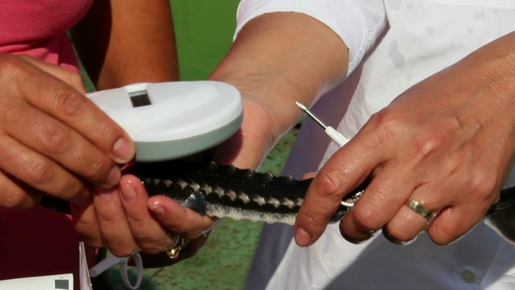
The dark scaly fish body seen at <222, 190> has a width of 0.037 meters.
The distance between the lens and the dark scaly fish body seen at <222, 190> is 0.947 meters.
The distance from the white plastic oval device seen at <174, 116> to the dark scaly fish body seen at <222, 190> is 0.079 meters.
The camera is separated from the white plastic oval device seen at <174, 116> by 0.897 meters.
